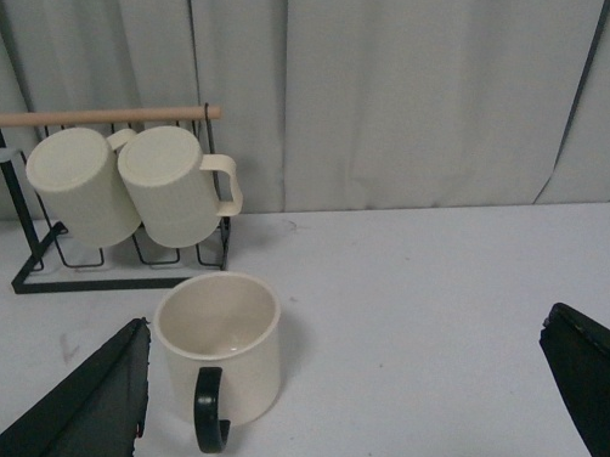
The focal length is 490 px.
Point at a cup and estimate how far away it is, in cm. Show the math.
Position in the image: (218, 321)
Edges: (206, 275), (247, 422)
Span in the image = sqrt((247 - 206)**2 + (422 - 275)**2) = 153 px
Real span ~ 12.0 cm
Depth = focal length * real span / span in the image = 490 * 12.0 / 153 = 38.4 cm
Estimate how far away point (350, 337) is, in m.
0.456
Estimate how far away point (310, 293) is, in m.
0.514
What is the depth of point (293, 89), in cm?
54.5
